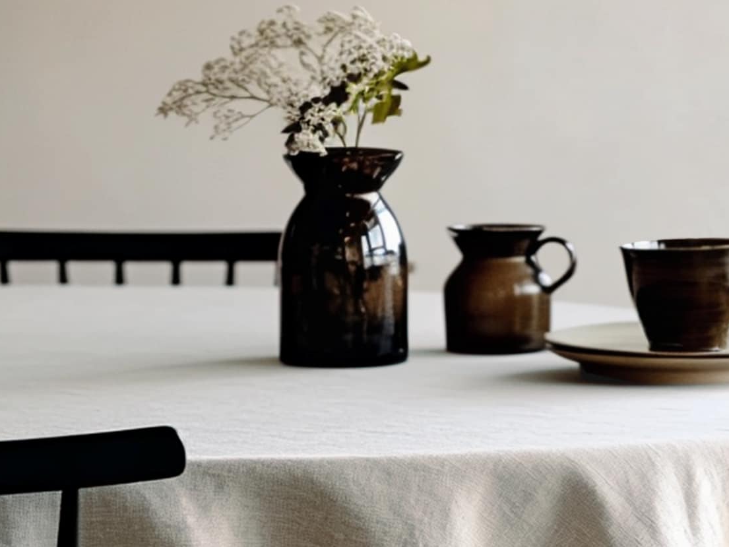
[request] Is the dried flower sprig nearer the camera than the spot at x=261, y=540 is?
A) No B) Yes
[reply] A) No
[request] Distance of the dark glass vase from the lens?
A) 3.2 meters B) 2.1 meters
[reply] B) 2.1 meters
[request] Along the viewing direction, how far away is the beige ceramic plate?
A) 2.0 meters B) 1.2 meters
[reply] A) 2.0 meters
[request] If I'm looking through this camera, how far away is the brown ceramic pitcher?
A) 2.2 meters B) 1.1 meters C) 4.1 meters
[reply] A) 2.2 meters
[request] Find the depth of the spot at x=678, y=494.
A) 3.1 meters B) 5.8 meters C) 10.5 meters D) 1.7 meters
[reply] D) 1.7 meters
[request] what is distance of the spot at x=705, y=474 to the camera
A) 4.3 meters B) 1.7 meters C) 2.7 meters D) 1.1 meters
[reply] B) 1.7 meters
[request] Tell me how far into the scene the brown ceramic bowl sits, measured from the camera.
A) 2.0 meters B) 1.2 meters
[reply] A) 2.0 meters
